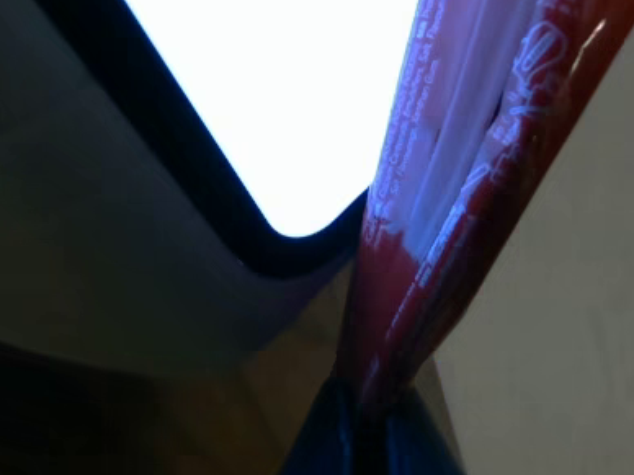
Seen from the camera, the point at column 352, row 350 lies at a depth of 8.5 centimetres.
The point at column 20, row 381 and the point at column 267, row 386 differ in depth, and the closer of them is the point at column 20, row 381.
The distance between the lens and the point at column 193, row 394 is 17.3 centimetres.
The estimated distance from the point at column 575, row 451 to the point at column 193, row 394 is 31.6 centimetres.
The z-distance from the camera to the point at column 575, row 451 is 36.9 centimetres.
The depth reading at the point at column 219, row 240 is 7.0 centimetres.
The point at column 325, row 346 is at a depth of 24.3 centimetres.
